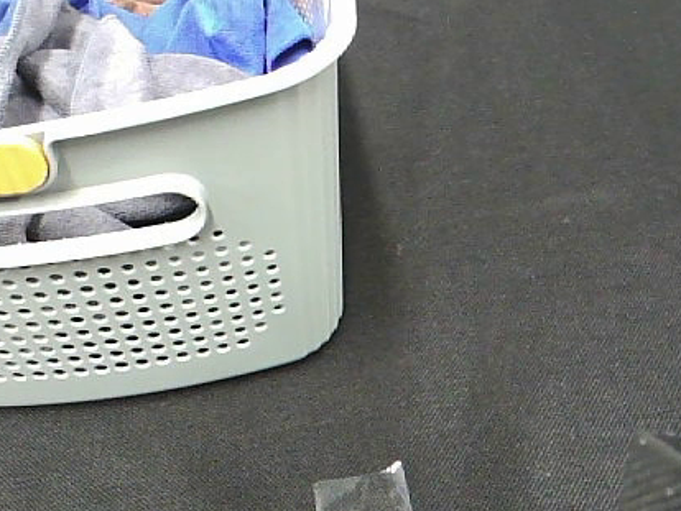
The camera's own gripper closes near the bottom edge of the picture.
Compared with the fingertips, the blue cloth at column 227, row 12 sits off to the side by 4.2 cm left.
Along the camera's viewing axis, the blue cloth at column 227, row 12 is 50.9 cm out.
